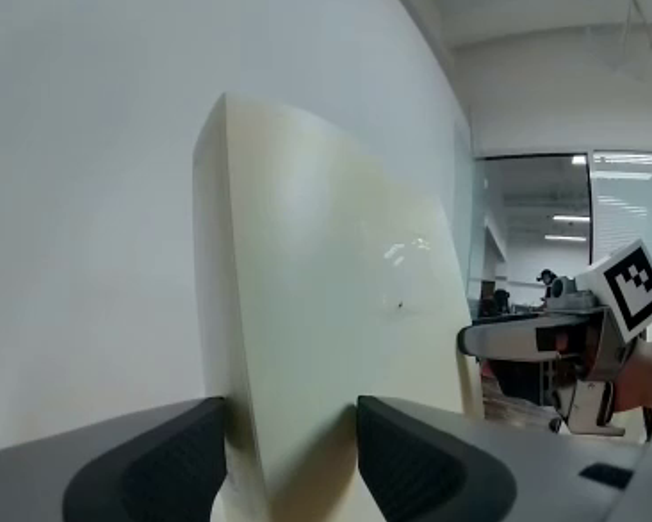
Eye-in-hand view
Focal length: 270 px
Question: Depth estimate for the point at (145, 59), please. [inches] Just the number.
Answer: 11.8

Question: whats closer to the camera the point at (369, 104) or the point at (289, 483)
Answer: point at (289, 483)

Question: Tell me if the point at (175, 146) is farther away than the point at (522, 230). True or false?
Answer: false

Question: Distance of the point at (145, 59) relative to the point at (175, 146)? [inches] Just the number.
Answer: 5.9

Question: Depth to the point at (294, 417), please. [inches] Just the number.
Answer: 3.7

